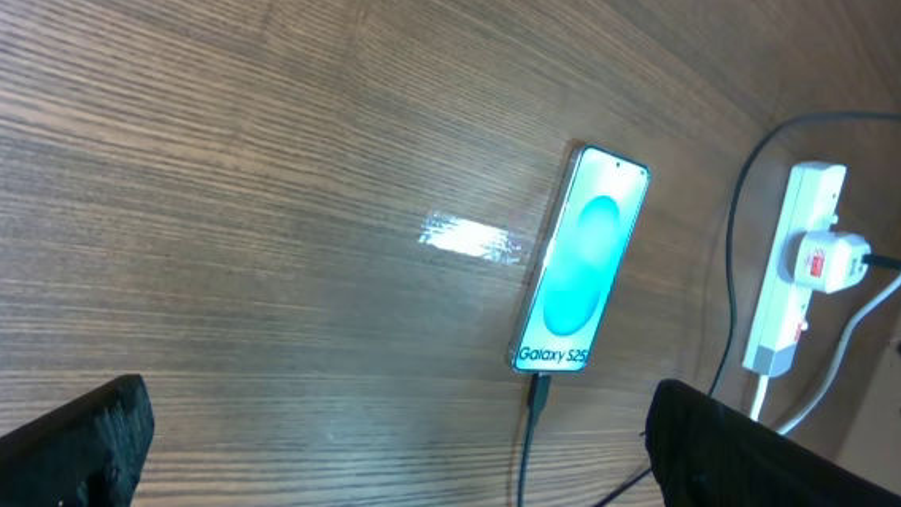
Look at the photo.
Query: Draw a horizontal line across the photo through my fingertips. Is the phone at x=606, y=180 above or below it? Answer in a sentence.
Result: The phone at x=606, y=180 appears above the fingertips in the photo.
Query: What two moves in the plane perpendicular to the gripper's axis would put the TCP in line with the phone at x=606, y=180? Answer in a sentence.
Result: Shift 12.2 centimeters to the right and 4.3 centimeters down.
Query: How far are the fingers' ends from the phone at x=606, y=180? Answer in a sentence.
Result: The gap is 25.8 centimeters.
